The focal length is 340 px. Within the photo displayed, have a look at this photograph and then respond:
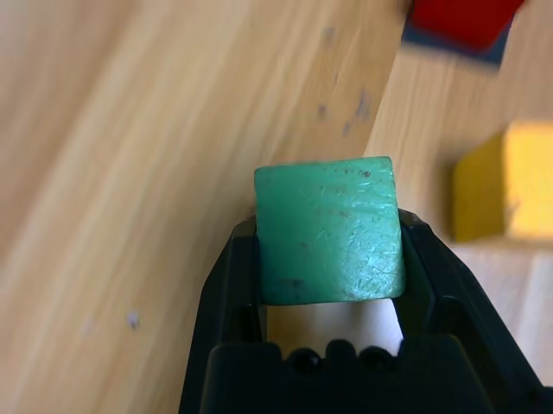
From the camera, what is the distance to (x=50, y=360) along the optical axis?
0.145m

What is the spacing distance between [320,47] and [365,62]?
2.4 cm

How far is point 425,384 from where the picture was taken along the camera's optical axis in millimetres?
55

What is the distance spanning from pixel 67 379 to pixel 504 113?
229 millimetres

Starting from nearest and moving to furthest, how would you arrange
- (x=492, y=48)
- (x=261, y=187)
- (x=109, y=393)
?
(x=261, y=187) < (x=109, y=393) < (x=492, y=48)

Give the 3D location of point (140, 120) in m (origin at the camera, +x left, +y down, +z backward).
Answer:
(0.067, -0.044, -0.167)

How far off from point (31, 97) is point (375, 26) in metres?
0.179

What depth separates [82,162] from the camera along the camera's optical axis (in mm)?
164

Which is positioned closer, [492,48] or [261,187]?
[261,187]

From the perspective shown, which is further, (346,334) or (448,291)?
(346,334)

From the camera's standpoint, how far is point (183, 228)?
0.154m

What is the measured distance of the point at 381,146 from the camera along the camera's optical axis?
0.523ft

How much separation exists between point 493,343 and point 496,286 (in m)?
0.089

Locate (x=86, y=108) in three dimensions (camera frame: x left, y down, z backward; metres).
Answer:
(0.095, -0.050, -0.170)

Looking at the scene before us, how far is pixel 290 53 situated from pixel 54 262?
0.151 meters

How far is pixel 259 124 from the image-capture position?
164 millimetres

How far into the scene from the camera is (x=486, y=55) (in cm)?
16.7

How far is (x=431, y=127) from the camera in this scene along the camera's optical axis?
160 millimetres

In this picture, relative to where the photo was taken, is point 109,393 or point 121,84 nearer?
point 109,393

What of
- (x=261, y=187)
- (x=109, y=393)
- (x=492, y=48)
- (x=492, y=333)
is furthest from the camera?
(x=492, y=48)

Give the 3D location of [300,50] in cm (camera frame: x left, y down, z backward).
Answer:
(-1.2, -8.1, -17.3)

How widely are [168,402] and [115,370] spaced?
0.026 metres

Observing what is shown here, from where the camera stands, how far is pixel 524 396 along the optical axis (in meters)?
0.060
